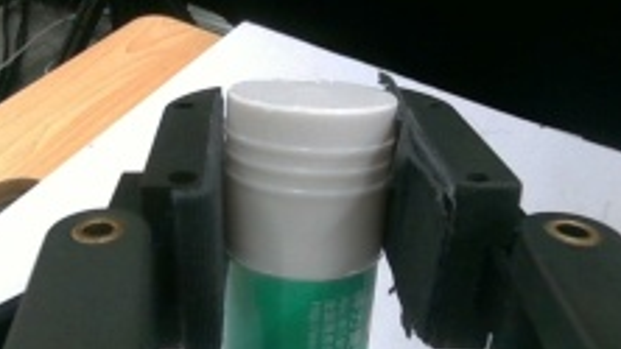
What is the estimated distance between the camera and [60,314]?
62 millimetres

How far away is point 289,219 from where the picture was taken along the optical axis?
0.326ft

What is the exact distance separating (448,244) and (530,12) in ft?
2.800

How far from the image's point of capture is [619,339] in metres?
0.064

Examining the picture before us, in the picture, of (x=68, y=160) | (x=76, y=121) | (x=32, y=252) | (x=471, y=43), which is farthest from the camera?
(x=471, y=43)

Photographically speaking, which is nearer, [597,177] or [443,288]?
[443,288]

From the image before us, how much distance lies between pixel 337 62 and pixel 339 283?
1.267ft

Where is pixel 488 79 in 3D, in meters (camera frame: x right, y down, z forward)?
(0.261, -0.141, 0.933)

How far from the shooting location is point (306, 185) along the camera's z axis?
98 millimetres

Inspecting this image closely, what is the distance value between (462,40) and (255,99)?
87.5 centimetres

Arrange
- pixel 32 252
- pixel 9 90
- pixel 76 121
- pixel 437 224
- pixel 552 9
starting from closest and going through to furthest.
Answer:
pixel 437 224 → pixel 32 252 → pixel 76 121 → pixel 552 9 → pixel 9 90

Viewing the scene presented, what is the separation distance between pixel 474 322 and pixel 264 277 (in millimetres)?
35

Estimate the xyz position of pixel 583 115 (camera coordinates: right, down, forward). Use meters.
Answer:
(0.383, -0.082, 0.896)

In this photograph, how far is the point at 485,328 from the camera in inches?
3.56

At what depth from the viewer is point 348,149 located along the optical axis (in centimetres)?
9.8

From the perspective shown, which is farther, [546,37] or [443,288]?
[546,37]

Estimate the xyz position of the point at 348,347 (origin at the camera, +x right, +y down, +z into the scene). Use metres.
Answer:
(0.007, 0.031, 0.109)

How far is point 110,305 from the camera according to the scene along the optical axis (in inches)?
2.51

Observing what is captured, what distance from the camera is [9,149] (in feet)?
1.265

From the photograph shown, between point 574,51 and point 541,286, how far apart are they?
870 mm

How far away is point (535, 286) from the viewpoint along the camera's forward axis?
0.075 meters

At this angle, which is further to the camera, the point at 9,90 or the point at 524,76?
the point at 9,90
